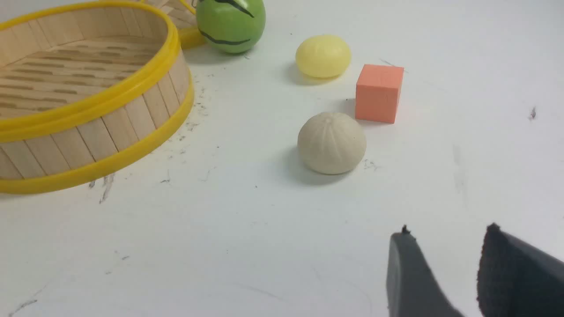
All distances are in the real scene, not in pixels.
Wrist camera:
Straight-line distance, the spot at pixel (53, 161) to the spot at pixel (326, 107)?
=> 23.1 cm
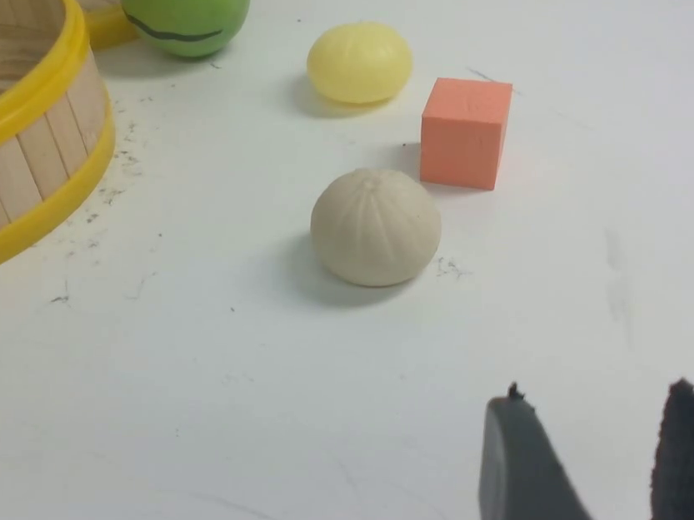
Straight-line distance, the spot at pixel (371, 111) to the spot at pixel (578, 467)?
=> 22.5 cm
